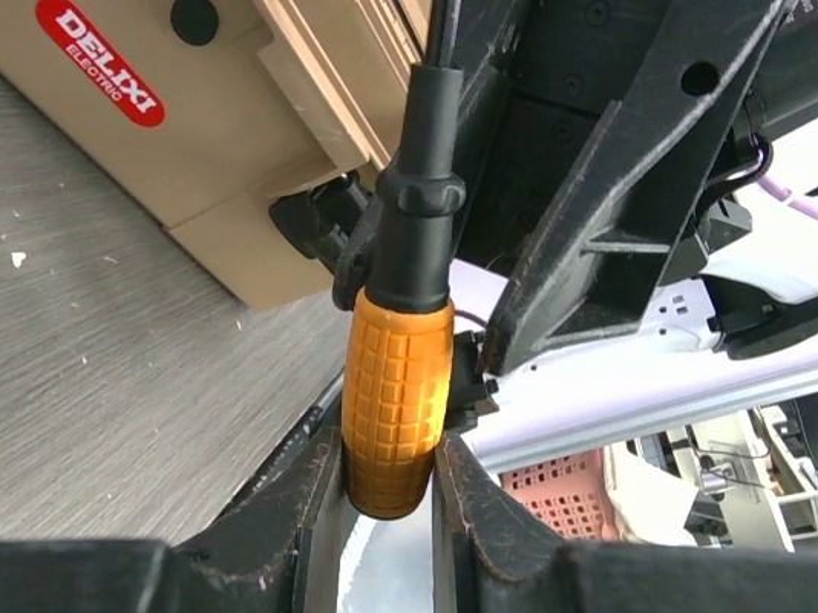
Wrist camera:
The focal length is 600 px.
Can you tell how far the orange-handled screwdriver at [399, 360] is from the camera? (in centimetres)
The z-distance from the camera to the orange-handled screwdriver at [399, 360] is 11.5cm.

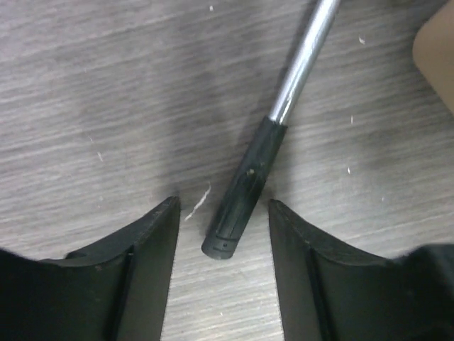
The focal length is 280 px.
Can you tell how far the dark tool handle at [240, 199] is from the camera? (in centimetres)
The z-distance from the camera to the dark tool handle at [240, 199] is 13.8cm.

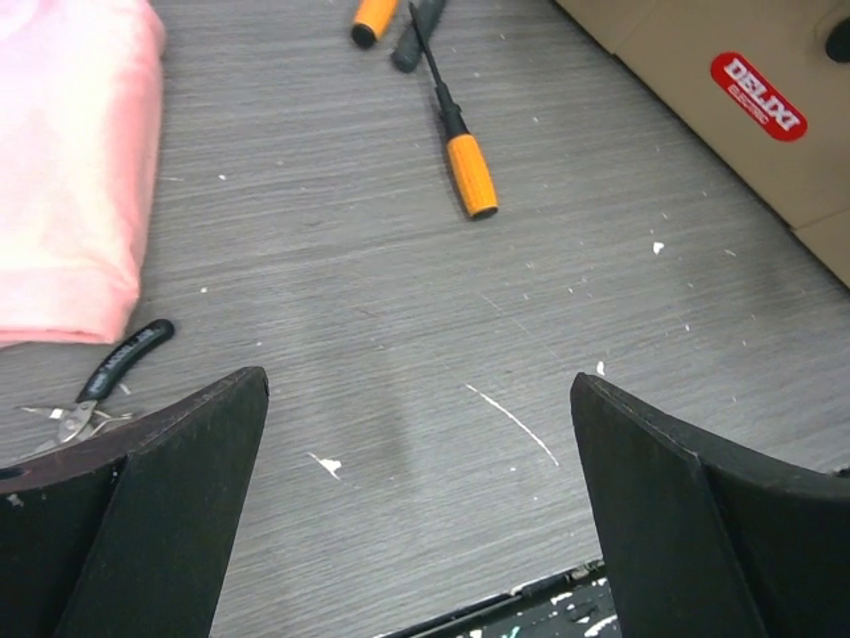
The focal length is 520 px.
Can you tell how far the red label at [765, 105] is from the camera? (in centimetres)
The z-distance from the camera to the red label at [765, 105] is 34.6cm.

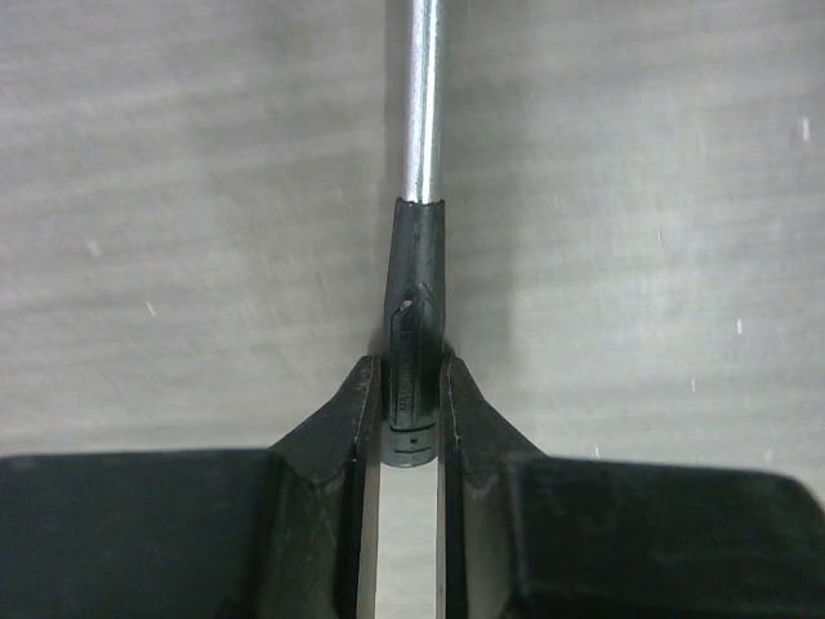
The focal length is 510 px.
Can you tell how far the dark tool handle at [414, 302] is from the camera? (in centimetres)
The z-distance from the camera to the dark tool handle at [414, 302] is 12.9cm.

